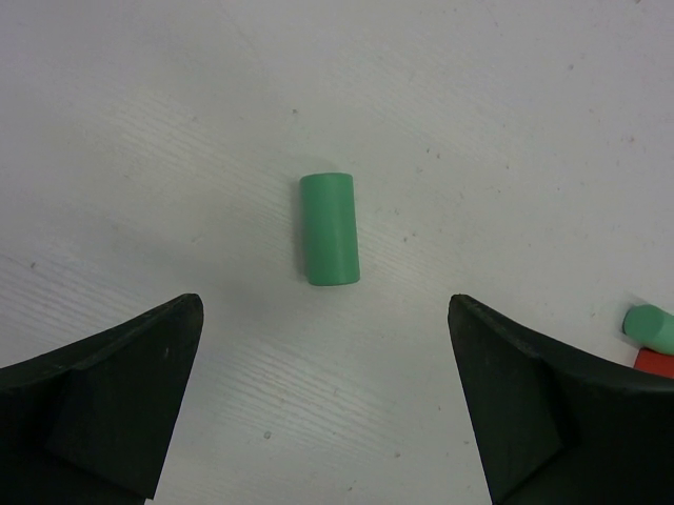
To grasp the green cylinder at pixel x=329, y=205, what opening width is needed?
A) 1.3cm B) 2.9cm C) 0.6cm
B) 2.9cm
The green cylinder at pixel x=329, y=205 — real length?
A) 5.9cm B) 3.3cm
A) 5.9cm
Identify the one closer to the camera: the green cylinder at pixel x=329, y=205 or the red block.
A) the green cylinder B) the red block
A) the green cylinder
